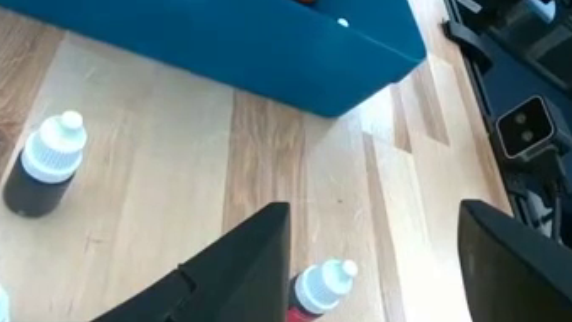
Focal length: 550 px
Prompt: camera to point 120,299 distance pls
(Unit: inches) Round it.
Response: Around 8 inches.

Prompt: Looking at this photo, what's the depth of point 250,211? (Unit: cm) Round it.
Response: Around 27 centimetres.

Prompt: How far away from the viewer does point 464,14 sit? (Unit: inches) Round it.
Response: Around 35 inches.

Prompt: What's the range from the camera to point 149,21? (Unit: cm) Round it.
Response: Around 26 centimetres.

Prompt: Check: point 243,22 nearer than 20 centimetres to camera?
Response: No.

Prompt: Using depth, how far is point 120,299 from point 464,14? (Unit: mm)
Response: Around 826 millimetres.

